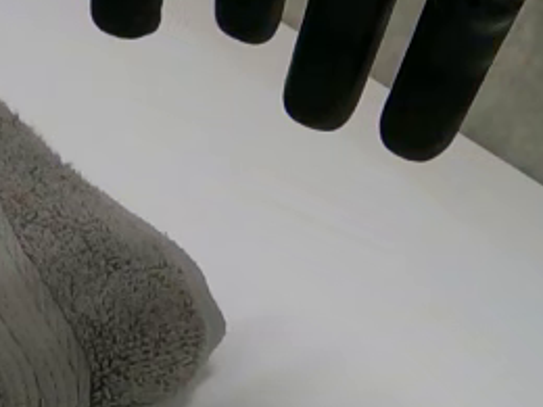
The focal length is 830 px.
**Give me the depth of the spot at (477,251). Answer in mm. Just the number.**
481

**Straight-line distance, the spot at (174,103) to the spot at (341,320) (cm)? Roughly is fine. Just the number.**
19

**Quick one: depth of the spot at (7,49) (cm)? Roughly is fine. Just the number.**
44

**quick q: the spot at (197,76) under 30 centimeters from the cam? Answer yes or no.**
No.

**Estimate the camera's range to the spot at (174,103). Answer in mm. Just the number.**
472

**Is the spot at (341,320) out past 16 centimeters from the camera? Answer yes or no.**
Yes.

